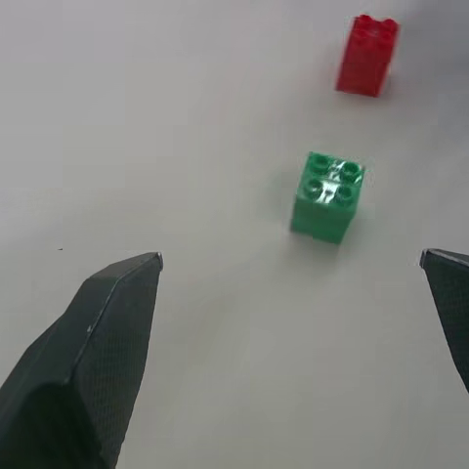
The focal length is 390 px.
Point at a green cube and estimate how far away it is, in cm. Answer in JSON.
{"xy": [327, 197], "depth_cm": 19.7}
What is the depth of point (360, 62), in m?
0.26
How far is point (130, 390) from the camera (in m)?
0.08
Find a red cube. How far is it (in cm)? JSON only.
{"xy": [366, 54], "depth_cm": 25.6}
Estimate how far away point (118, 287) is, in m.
0.07
